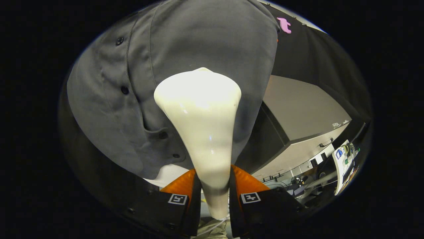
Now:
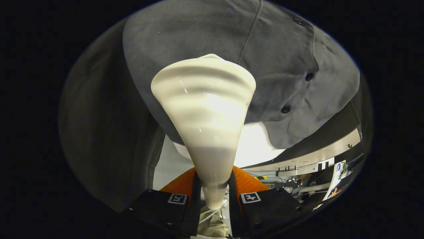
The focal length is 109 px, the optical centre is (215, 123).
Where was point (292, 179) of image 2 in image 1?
[296, 179]
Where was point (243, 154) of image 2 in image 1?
hidden
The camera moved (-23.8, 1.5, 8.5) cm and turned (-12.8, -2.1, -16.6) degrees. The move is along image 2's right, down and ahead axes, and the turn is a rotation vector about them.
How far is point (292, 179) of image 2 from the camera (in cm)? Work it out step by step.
Match in image 1: (296, 179)
Lens distortion: too large to triangulate
Depth ~ 114.3 cm
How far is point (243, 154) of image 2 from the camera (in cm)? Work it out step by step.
Match in image 1: hidden, so can't triangulate
Depth ~ 28.8 cm
